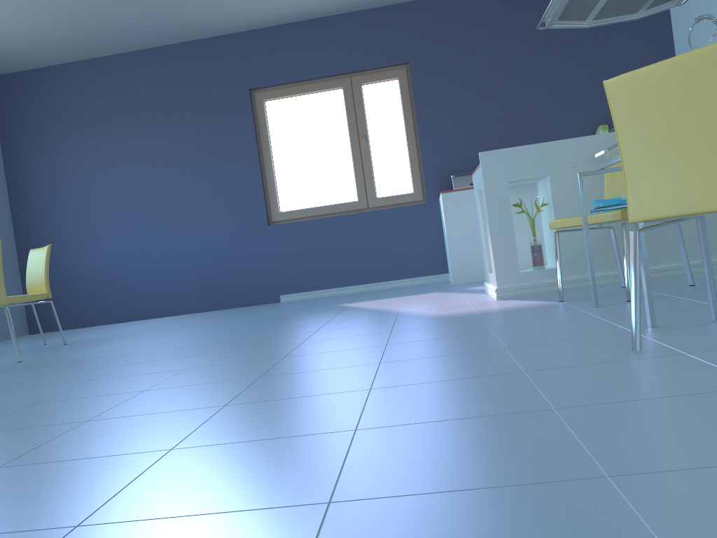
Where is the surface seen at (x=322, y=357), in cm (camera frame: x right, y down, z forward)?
(-13, 32, 221)

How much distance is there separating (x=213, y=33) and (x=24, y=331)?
10.9 feet

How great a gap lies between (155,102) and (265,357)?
13.7 feet

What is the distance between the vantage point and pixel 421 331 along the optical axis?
2525 millimetres

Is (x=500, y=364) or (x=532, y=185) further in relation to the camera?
(x=532, y=185)

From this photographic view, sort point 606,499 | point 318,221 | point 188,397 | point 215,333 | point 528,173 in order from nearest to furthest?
point 606,499
point 188,397
point 528,173
point 215,333
point 318,221

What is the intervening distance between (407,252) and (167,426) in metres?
4.23

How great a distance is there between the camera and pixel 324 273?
5.68 metres

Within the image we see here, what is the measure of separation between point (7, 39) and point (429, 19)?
3570 millimetres

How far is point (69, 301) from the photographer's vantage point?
594 centimetres

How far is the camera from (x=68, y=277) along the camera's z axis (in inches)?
234

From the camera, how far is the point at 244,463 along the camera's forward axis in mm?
1129

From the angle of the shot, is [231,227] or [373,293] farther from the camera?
[231,227]

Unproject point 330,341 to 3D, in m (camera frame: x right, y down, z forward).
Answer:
(-0.12, 0.30, 2.60)

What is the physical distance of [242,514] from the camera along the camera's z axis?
894mm

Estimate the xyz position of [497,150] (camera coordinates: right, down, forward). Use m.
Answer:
(0.75, -0.63, 3.33)

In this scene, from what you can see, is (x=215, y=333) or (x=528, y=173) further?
(x=215, y=333)

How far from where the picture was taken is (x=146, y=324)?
204 inches

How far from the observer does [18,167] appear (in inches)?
234

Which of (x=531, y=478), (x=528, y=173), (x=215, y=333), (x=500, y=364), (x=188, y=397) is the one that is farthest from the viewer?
(x=215, y=333)

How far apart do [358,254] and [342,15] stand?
2.15m

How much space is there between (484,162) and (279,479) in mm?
2621

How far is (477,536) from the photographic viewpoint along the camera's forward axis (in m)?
0.73
